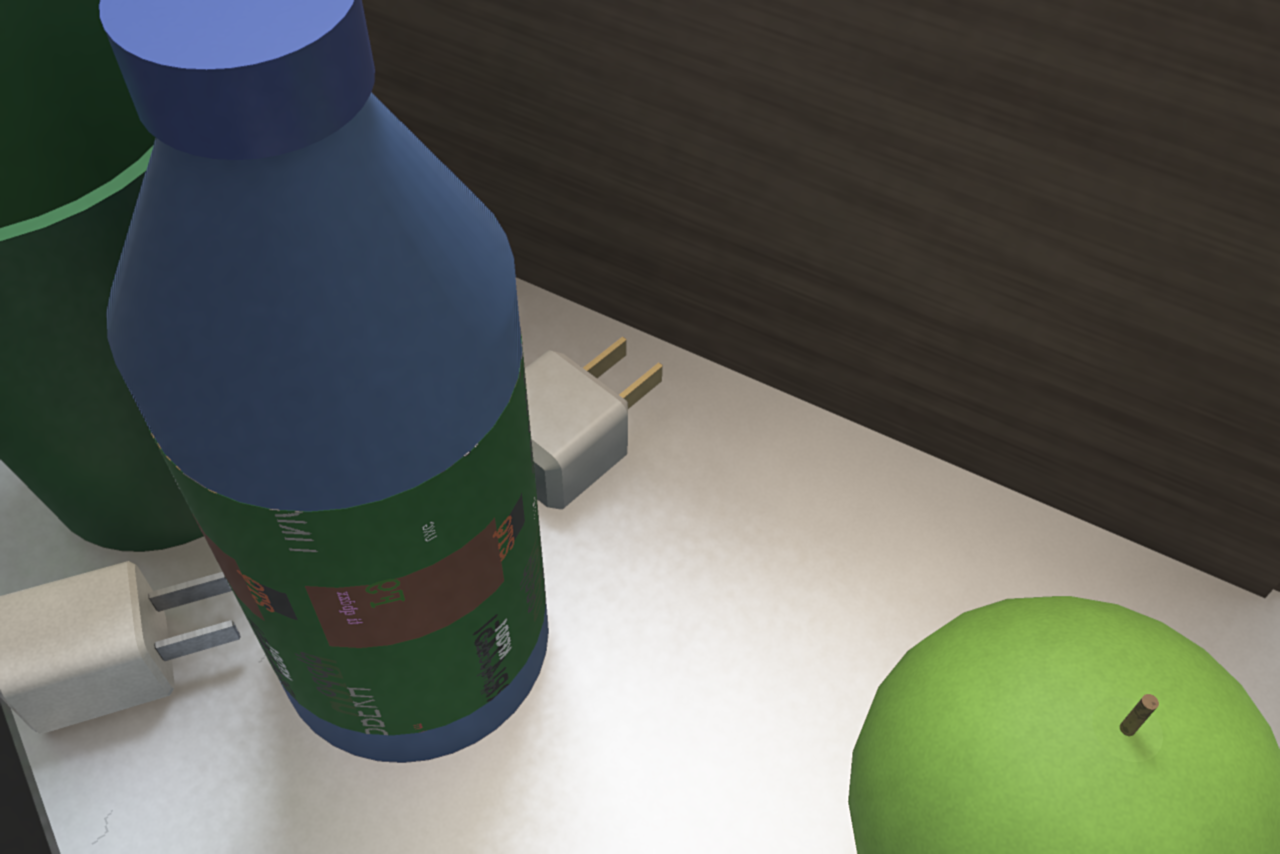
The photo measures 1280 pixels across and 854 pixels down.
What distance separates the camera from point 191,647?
0.258m

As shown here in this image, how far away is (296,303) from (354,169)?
19 mm

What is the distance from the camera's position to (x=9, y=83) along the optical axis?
0.251m

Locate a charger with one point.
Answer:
(96, 644)

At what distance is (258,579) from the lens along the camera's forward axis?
19.9 centimetres

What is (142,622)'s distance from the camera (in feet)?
0.819

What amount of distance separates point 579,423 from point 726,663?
6.5cm

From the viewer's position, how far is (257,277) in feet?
0.506

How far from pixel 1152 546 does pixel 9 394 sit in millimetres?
253

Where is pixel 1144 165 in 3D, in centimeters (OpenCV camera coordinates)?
(9.2, -4.8, 21.9)

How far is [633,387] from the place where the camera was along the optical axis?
0.301 meters

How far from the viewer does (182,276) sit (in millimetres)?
157

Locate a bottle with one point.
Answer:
[331, 372]

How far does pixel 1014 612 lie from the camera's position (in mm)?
212

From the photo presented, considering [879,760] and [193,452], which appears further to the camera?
[879,760]

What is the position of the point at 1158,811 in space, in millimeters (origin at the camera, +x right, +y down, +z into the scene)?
(79, 58, 182)

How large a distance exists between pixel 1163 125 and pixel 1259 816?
11.7 cm

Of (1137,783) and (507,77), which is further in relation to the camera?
(507,77)

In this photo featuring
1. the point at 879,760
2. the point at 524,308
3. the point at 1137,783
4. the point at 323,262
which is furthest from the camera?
the point at 524,308
